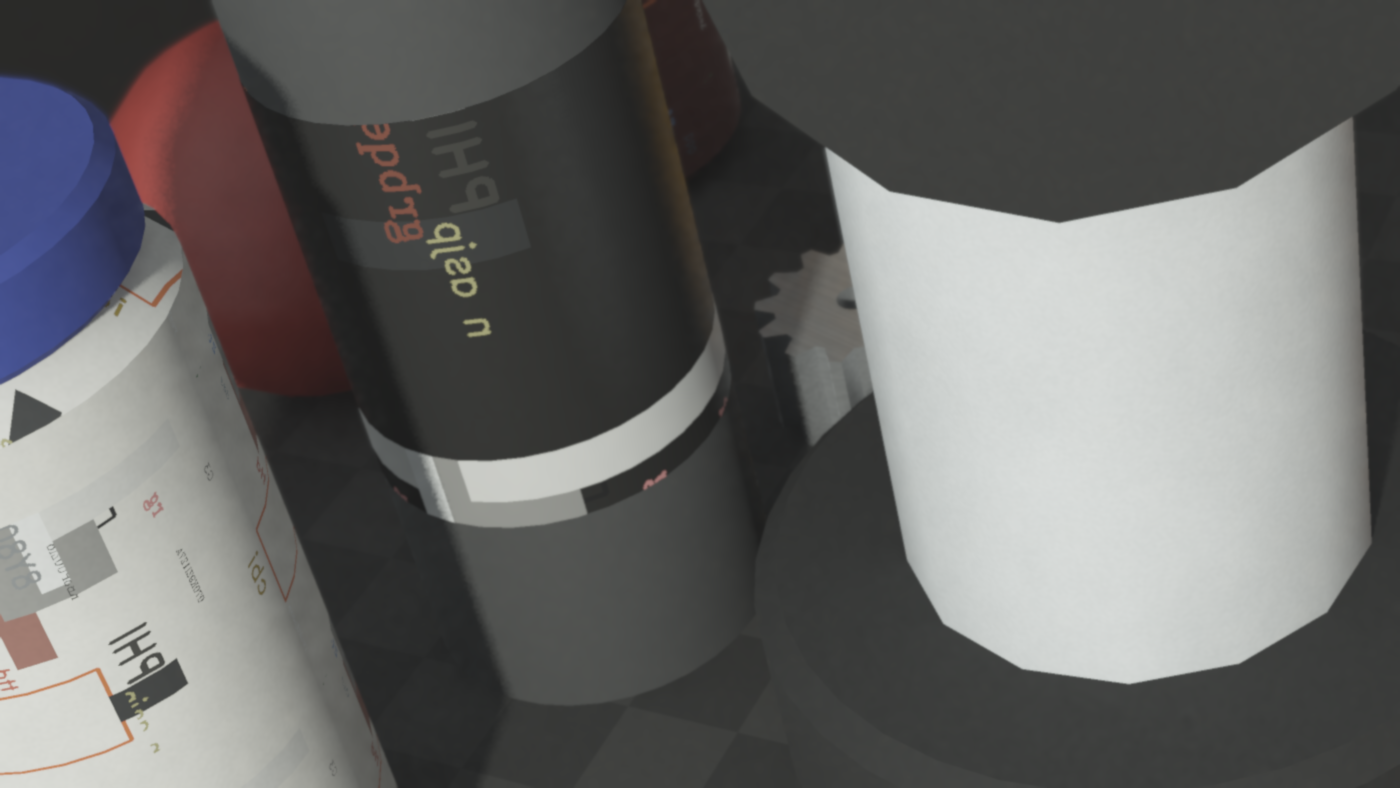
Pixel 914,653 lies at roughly 0.354 m from the camera.
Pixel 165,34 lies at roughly 1.057 m from the camera.
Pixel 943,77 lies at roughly 0.264 m from the camera.
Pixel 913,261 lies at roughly 0.311 m from the camera.
